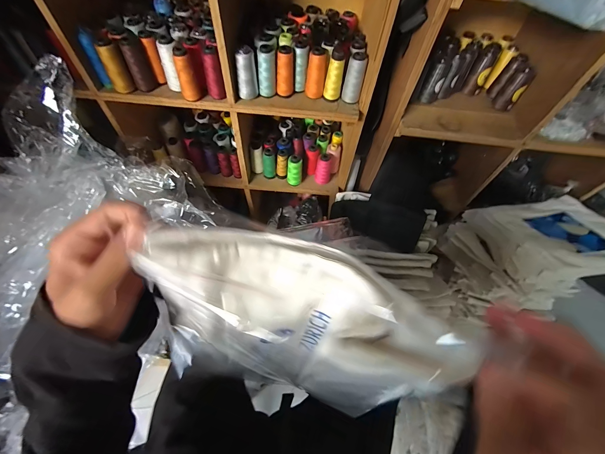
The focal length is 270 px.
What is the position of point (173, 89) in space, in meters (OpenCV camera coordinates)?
(-0.327, -0.346, 0.686)

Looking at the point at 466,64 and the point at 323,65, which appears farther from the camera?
the point at 466,64

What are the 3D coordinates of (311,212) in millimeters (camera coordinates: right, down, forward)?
(37, -62, 1172)

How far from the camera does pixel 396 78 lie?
0.713m

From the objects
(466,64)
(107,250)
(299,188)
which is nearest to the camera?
(107,250)

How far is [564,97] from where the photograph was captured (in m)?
0.615

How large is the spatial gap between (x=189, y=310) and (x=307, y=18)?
0.815 meters

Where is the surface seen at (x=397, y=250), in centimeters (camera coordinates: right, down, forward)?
(29.2, 7.1, 83.4)

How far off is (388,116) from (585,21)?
1.262ft

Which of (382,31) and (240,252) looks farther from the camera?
(382,31)

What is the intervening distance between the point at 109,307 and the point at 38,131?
64.2 centimetres

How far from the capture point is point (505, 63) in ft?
2.483

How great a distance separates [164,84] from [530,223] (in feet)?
3.553

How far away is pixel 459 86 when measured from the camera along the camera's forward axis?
78.3 cm

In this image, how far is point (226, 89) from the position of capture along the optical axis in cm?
65.1

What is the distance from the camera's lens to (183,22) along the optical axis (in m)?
0.669

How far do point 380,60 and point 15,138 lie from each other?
31.36 inches

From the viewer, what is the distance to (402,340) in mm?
174

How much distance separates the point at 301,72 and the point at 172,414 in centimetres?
76.4

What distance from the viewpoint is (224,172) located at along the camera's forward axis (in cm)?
94.8

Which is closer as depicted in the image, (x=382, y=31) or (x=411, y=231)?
(x=382, y=31)

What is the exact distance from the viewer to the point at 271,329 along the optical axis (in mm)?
267

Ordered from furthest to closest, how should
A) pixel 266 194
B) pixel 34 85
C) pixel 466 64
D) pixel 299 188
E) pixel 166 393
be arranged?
pixel 266 194 > pixel 299 188 > pixel 466 64 > pixel 34 85 > pixel 166 393
